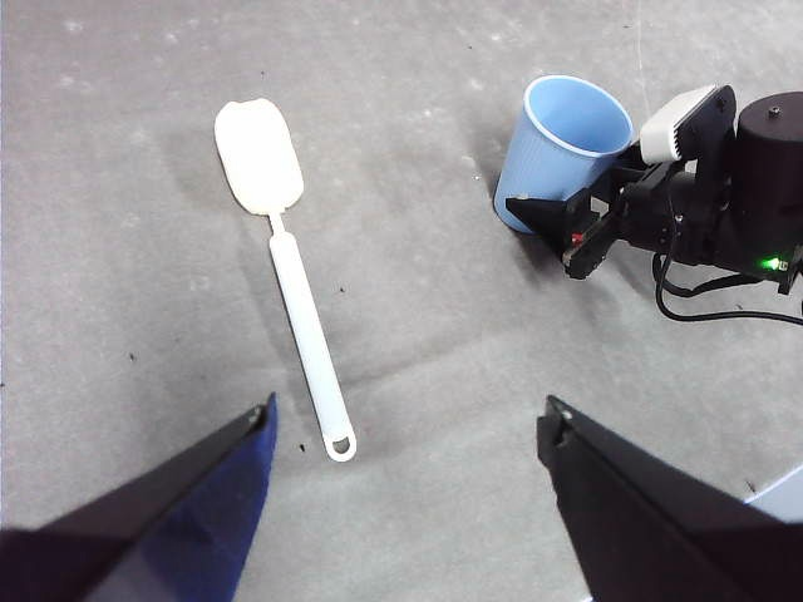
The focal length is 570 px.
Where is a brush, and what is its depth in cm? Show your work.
Position in the image: (295, 295)
Edge pixels: (241, 103), (353, 455)
Size in pixels = sqrt((353 - 241)^2 + (455 - 103)^2) = 369 px
Physical size: about 26.9 cm
Depth = focal length * physical size / size in pixels = 570 * 26.9 / 369 = 41.6 cm
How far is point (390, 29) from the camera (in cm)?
60.5
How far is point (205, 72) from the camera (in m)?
0.515
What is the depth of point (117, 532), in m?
0.077
